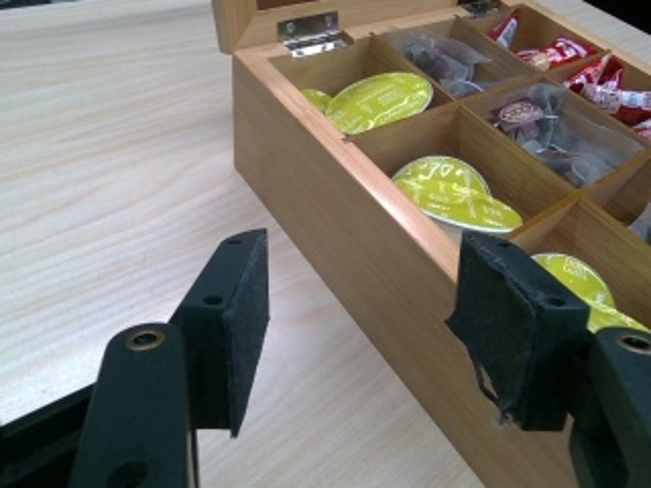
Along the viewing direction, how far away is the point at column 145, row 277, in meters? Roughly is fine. Estimated at 0.21 meters.
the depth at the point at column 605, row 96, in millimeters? Approximately 240 millimeters.
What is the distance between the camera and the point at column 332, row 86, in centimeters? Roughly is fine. 25 centimeters or so.
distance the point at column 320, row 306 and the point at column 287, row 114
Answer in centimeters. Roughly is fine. The distance is about 9 centimeters.
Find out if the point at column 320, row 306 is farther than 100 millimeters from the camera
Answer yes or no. Yes
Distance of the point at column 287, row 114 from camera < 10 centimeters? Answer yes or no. No
